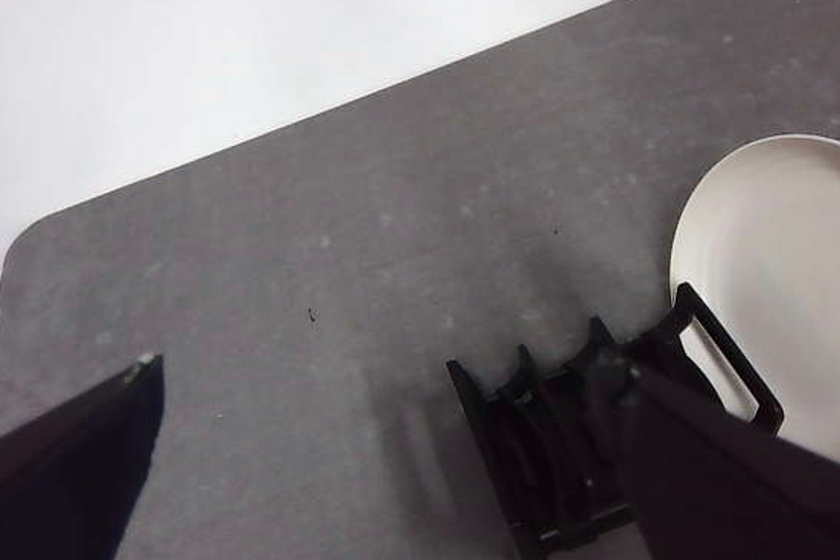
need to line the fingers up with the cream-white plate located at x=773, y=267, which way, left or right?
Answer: right
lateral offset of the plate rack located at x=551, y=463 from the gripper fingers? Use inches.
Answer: right 4.6 inches
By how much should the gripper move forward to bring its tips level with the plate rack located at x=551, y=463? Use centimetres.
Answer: about 27.3 centimetres
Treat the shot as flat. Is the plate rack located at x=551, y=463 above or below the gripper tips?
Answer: below
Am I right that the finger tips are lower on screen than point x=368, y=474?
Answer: no
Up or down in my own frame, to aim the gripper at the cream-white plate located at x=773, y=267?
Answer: down
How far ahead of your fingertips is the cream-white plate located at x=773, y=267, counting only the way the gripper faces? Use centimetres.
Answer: about 30.9 centimetres
